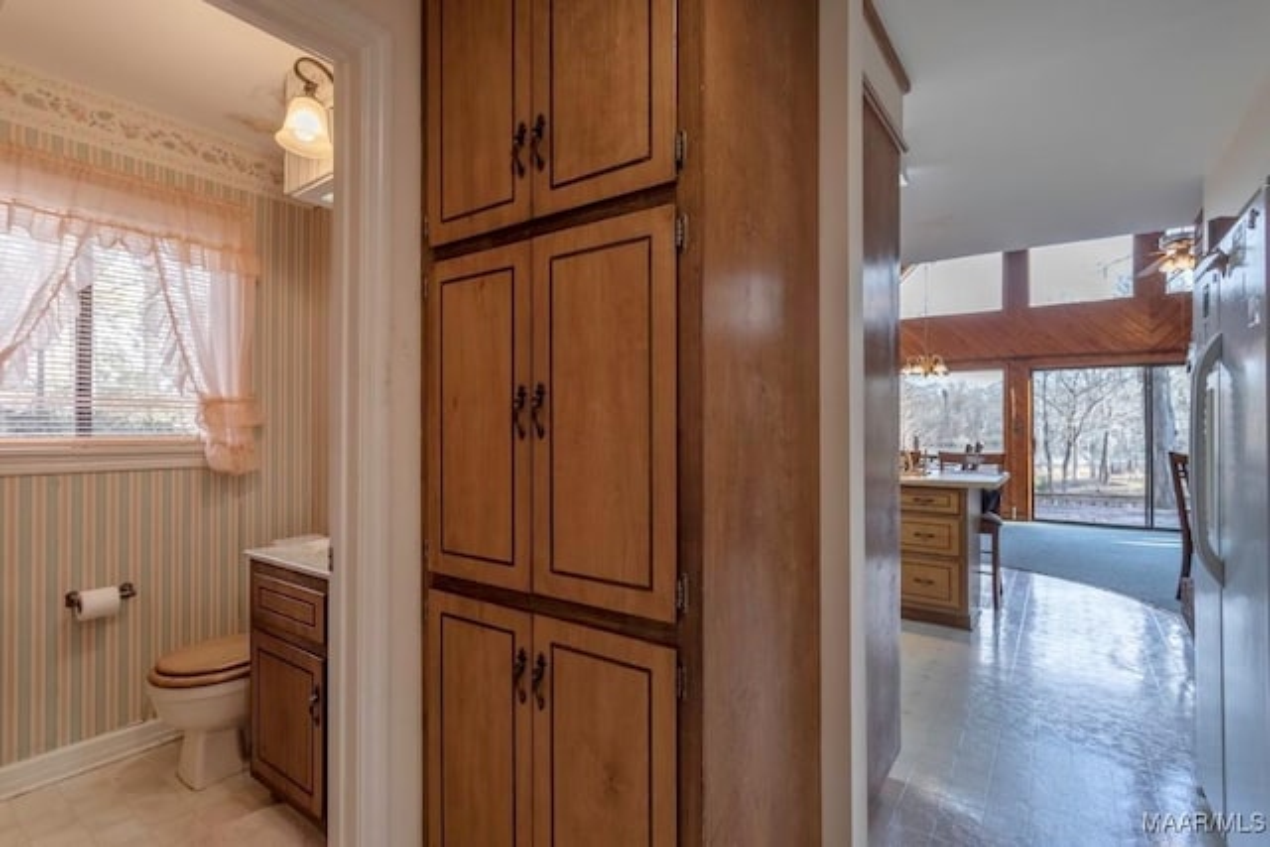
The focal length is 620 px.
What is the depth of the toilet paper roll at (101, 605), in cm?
228.1
